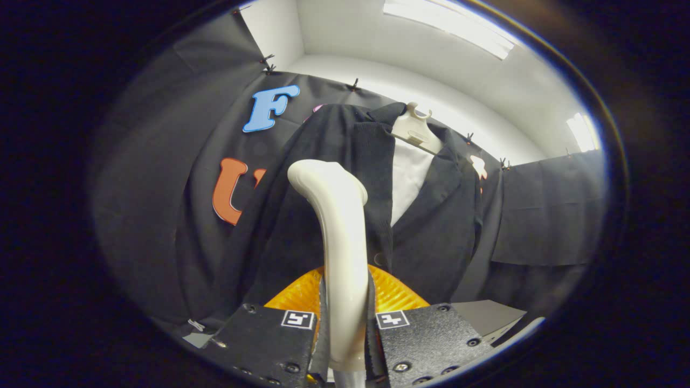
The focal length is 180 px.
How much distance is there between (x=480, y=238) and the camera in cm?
29.4

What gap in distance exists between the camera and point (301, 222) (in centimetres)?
21.8

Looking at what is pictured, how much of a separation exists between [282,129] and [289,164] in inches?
23.91

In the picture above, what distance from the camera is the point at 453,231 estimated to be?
27.1 centimetres

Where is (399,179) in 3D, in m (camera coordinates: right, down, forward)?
(0.081, -0.040, 0.276)

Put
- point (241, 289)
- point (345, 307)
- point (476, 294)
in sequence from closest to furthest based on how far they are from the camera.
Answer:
point (345, 307) < point (241, 289) < point (476, 294)

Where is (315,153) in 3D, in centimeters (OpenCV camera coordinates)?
(-5.0, -8.3, 25.6)

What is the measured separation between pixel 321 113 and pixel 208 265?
2.783ft

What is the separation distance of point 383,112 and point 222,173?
27.91 inches

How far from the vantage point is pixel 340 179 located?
0.448ft

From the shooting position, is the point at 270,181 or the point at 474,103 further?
the point at 474,103

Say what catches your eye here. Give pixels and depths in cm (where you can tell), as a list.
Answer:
- white shirt [407,178]: 27.7 cm
- garment steamer [337,226]: 12.0 cm
- dark jacket [431,226]: 25.7 cm
- pale hanger [414,129]

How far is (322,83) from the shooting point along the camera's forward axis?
77.6 centimetres

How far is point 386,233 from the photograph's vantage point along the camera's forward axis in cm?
22.5

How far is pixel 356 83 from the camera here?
2.684 ft

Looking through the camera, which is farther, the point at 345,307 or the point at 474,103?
the point at 474,103

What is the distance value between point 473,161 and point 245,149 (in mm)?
1252

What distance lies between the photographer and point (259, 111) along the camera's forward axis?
0.688 m
